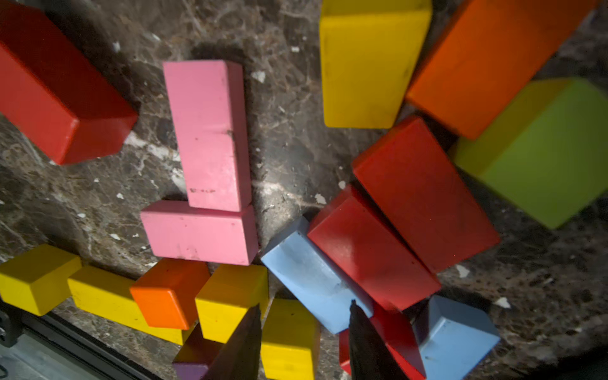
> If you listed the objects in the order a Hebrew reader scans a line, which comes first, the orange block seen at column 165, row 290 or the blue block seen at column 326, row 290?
The blue block.
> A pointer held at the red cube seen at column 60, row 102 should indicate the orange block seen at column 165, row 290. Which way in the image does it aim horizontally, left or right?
Right.
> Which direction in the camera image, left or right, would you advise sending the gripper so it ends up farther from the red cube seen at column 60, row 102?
Right.
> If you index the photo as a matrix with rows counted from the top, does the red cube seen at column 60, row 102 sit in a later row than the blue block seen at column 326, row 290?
No.
